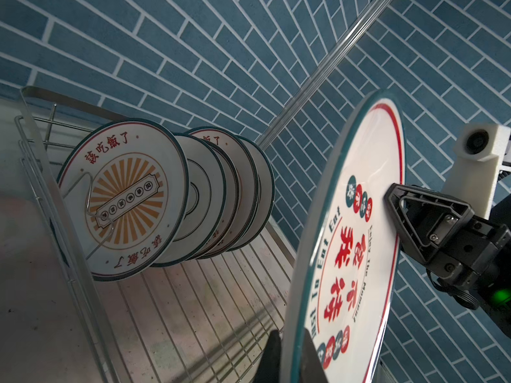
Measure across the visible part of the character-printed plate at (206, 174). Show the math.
Actual size ≈ 15.7 cm
Opposite edges: (183, 259), (204, 141)
Apparent size = √((204 - 183)² + (259 - 141)²) = 120 px
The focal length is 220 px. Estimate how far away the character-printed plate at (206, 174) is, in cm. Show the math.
Distance = focal length × actual size / apparent size = 220 × 15.7 / 120 = 28.8 cm
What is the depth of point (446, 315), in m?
0.611
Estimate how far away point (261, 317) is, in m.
0.433
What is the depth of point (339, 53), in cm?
69.4
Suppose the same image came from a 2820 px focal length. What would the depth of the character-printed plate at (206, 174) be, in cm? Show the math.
Distance = focal length × actual size / apparent size = 2820 × 15.7 / 120 = 368.9 cm
